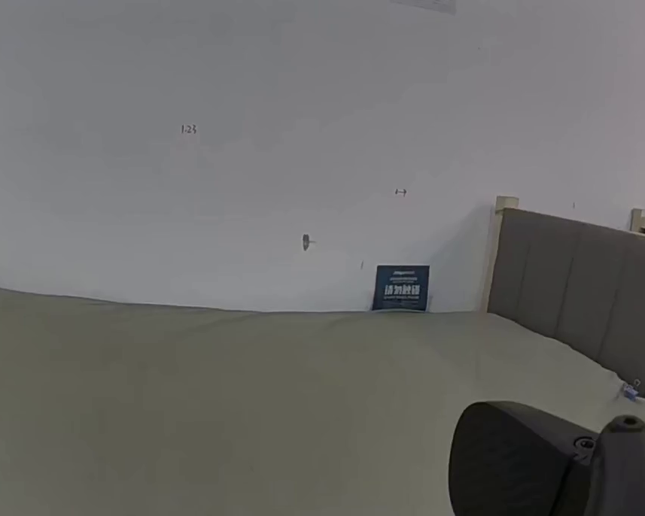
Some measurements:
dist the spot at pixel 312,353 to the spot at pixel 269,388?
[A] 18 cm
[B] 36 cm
A
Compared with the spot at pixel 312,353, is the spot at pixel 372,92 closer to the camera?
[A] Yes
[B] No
B
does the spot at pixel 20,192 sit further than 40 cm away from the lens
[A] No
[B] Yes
B
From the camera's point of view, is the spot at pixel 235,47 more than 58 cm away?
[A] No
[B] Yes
B
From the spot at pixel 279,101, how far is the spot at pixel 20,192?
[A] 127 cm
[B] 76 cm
B
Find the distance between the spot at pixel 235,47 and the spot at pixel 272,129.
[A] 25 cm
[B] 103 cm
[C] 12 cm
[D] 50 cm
A
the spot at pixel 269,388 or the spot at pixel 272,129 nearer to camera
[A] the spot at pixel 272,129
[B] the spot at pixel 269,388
B
